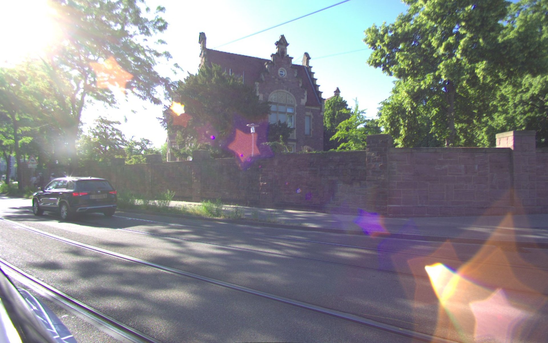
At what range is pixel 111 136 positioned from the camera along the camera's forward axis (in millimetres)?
45742

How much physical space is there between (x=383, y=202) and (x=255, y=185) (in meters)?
5.67

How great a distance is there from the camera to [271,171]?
12414 millimetres

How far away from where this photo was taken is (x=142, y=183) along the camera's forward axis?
747 inches

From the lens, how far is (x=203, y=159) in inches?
608

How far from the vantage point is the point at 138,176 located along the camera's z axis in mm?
19227

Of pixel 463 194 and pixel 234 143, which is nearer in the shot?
pixel 463 194

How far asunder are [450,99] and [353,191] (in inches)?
426

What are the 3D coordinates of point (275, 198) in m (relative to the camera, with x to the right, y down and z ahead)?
(0.24, 1.19, 12.42)

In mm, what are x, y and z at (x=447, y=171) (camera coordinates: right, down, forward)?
(5910, 46, 9466)

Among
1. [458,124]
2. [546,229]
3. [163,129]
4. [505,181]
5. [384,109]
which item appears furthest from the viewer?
[163,129]

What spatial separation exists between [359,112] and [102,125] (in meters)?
42.2

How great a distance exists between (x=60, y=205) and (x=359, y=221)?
35.2 ft

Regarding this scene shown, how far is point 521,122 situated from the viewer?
86.7 feet

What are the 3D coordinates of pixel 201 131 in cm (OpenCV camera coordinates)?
(-489, -268, 2034)

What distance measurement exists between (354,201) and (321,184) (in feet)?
4.75

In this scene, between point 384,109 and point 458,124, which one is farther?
point 458,124

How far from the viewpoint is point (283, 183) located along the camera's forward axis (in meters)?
12.2

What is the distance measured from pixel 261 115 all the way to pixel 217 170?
6317 millimetres

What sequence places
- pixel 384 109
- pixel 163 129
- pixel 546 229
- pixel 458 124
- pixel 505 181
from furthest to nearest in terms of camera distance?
pixel 163 129, pixel 458 124, pixel 384 109, pixel 505 181, pixel 546 229

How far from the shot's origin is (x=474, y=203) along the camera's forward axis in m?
9.41

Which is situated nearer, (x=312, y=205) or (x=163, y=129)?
(x=312, y=205)

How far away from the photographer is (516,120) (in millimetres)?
28577
